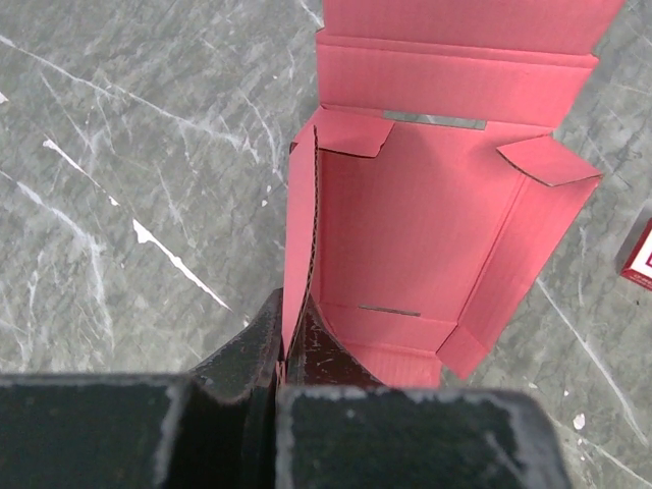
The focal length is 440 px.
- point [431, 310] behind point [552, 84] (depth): 9.0 centimetres
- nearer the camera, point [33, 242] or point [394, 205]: Point [394, 205]
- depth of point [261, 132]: 31.5 centimetres
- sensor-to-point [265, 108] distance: 31.9 centimetres
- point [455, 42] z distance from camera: 11.6 centimetres
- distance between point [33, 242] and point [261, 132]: 19.3 centimetres
